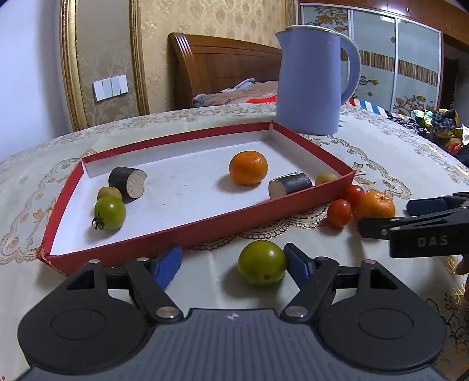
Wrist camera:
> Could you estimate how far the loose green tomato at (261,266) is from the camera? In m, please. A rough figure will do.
0.13 metres.
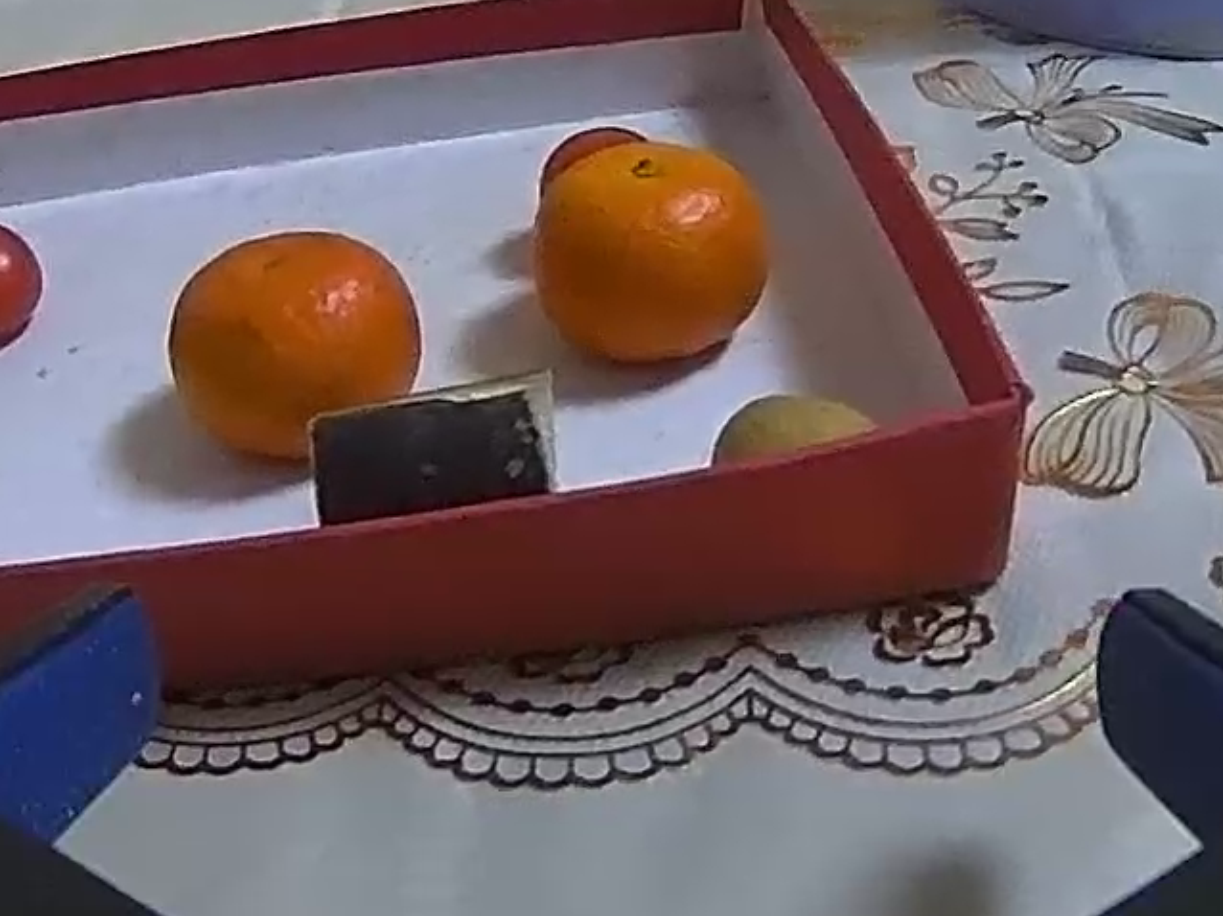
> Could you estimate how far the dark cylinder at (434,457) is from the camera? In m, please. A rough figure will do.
0.20 metres.
